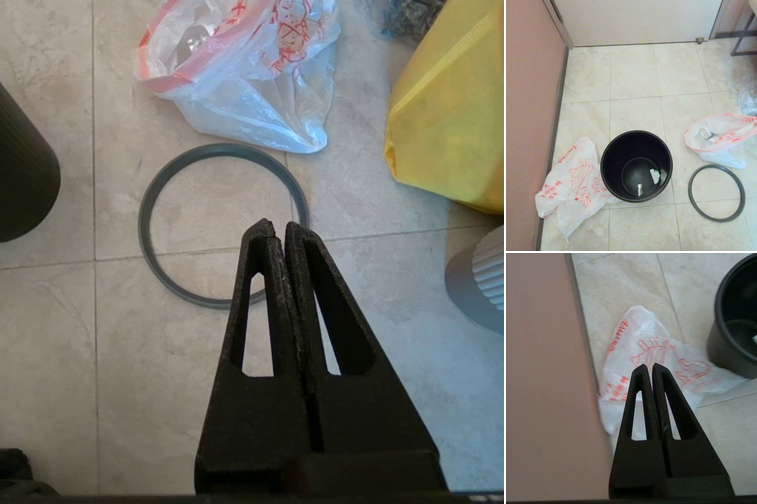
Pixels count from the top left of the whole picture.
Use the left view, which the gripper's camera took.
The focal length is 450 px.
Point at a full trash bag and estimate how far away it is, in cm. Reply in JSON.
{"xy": [246, 62], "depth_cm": 57.6}
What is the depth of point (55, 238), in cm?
68.7
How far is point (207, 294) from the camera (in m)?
0.663
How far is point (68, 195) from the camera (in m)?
0.699
